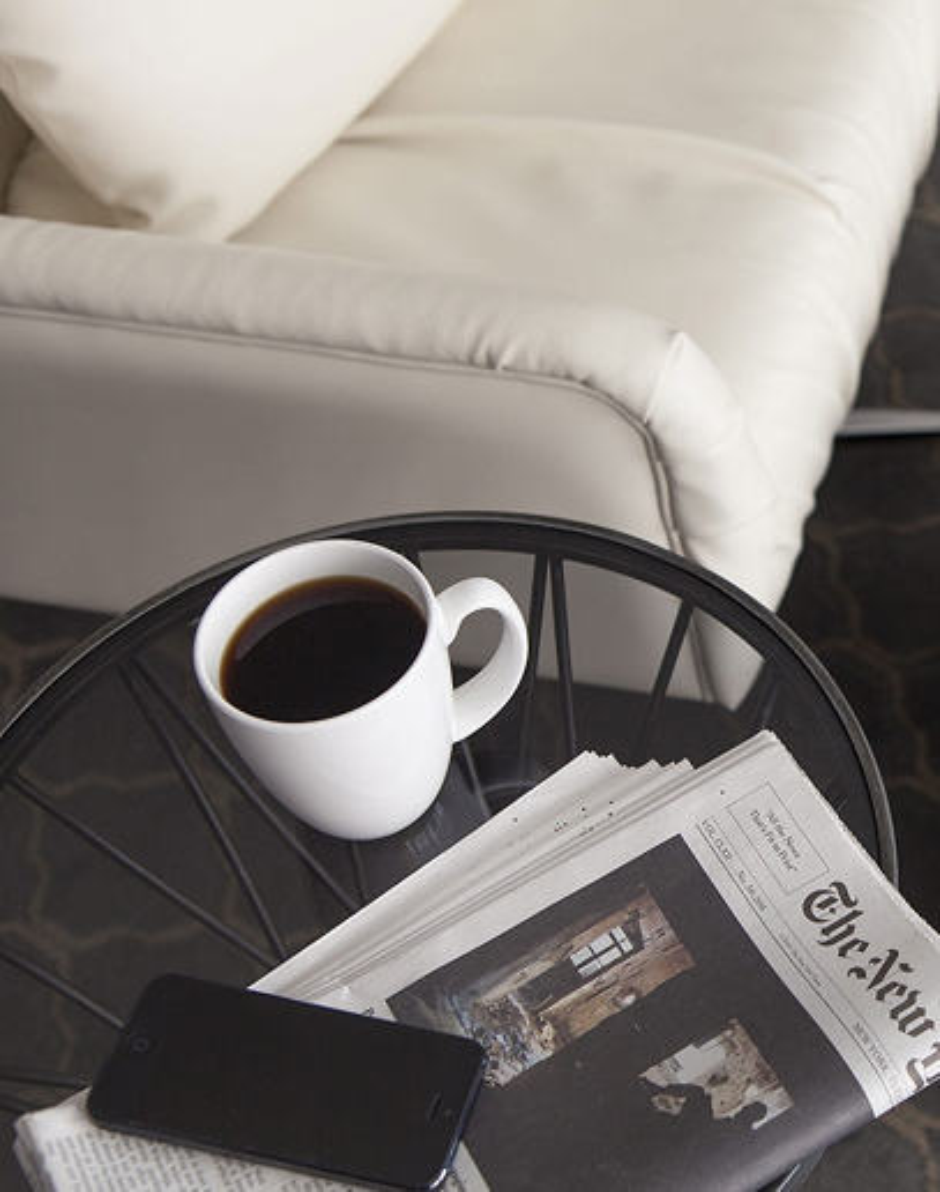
The distance separating the mug handle located at (x=497, y=666) and the white coffee mug located at (x=384, y=728) is roughly 69mm.
The range from the camera to the mug rim located at (x=280, y=590) is 742mm.
The longest visible dimension of the black coffee in mug located at (x=322, y=650) is 73mm.
The mug rim located at (x=280, y=590) is approximately 85mm in width.
The camera is separated from the mug handle located at (x=497, y=666) by 754mm.
The white coffee mug located at (x=384, y=728) is approximately 108mm in width.
The black smartphone located at (x=287, y=1082) is roughly 52mm across.
